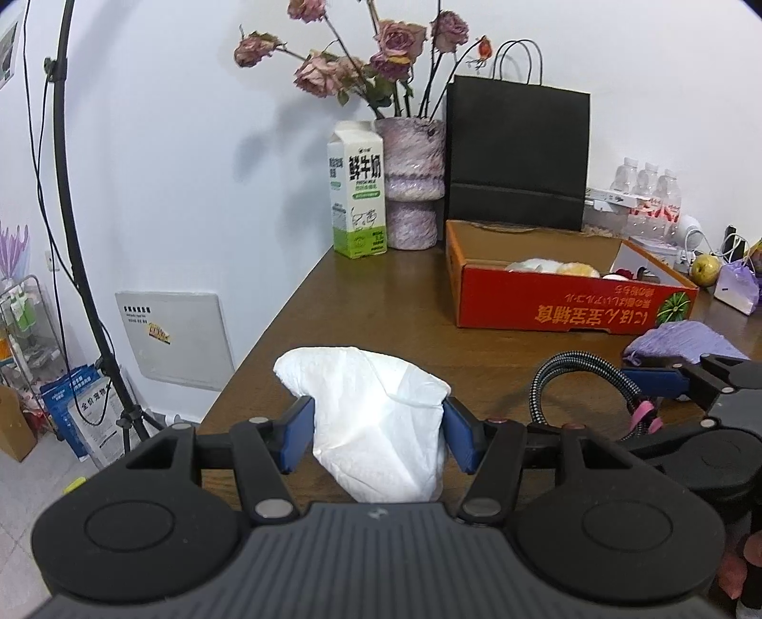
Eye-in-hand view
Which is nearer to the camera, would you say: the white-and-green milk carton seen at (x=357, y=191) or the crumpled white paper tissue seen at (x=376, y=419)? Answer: The crumpled white paper tissue, it seems.
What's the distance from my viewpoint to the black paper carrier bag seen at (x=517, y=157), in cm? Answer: The black paper carrier bag seen at (x=517, y=157) sits about 54.8 cm away.
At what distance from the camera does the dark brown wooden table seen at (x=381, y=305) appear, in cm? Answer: Roughly 44.4 cm from the viewpoint.
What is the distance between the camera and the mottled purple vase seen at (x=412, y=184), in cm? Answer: 58.1 cm from the camera.
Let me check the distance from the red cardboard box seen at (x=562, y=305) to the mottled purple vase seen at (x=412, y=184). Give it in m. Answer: About 0.345 m apart.
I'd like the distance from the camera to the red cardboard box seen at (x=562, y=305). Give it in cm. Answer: Roughly 35.6 cm from the viewpoint.
